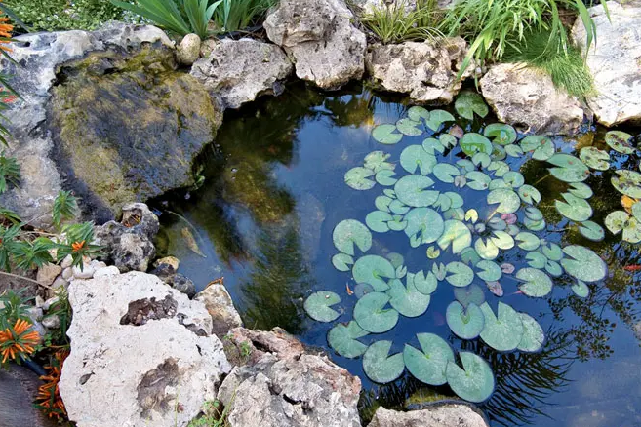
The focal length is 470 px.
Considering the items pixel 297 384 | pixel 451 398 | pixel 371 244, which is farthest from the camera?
pixel 371 244

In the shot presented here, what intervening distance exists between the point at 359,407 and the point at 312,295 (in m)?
0.70

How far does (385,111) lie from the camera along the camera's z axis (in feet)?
13.0

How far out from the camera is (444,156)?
3.61 metres

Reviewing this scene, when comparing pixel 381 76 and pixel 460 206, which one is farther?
pixel 381 76

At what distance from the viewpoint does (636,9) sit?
382cm

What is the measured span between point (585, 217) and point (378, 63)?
6.70 feet

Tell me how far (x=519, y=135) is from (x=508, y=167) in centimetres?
42

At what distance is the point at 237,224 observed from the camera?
319 cm

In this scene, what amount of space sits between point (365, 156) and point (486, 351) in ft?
5.47

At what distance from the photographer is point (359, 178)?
11.2ft

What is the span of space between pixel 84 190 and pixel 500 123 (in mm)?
3133

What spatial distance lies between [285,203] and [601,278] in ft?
6.87

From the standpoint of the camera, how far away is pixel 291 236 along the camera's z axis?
10.3 ft

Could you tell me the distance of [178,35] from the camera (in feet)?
12.7

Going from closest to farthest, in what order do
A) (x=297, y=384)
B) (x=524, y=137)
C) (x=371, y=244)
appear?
(x=297, y=384)
(x=371, y=244)
(x=524, y=137)

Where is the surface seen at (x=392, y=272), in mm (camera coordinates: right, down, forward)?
(448, 366, 2906)

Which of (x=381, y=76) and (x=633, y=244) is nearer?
(x=633, y=244)

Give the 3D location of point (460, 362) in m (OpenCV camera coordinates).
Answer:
(0.77, 0.82, 2.58)

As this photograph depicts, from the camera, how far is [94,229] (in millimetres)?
2680

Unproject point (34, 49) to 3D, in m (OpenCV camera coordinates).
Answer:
(-1.91, -1.10, 3.13)

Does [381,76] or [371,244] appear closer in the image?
[371,244]

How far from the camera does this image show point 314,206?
3.30 m
